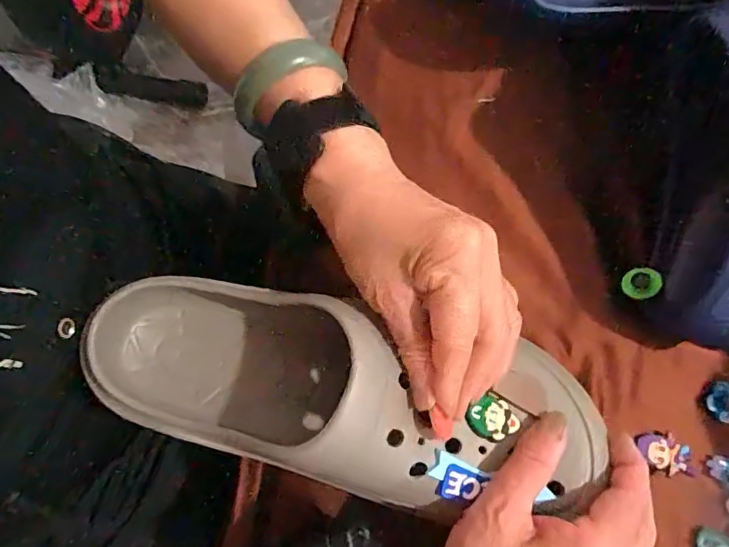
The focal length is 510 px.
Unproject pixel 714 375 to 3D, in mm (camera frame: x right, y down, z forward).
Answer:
(226, 66, 328)

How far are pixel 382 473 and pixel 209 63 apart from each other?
244 millimetres

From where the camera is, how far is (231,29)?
0.285 meters

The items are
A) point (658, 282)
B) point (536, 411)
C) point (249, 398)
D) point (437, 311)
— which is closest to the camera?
point (437, 311)

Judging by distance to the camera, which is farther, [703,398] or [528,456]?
[703,398]

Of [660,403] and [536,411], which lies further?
[660,403]

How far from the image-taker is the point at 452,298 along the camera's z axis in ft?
0.737

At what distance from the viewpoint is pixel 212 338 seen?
318 mm

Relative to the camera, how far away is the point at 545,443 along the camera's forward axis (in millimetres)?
249

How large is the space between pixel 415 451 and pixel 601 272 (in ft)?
0.649

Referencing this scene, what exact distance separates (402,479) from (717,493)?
0.210 metres

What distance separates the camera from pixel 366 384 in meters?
0.234

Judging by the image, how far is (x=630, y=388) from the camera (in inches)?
12.87

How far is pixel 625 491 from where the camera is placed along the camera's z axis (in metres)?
0.243

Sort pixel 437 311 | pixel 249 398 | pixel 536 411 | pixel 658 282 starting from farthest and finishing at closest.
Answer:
pixel 658 282
pixel 249 398
pixel 536 411
pixel 437 311

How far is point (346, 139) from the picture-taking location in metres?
0.251

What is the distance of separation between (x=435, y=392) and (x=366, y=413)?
3.4cm

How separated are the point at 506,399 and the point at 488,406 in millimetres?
11

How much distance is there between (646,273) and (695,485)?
0.135 metres

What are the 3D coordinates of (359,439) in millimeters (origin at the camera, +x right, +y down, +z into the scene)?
(-2, 76, 232)

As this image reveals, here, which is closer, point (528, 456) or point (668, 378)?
point (528, 456)

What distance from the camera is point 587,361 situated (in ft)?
1.080

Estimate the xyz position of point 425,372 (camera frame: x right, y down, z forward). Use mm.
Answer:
(29, 47, 239)
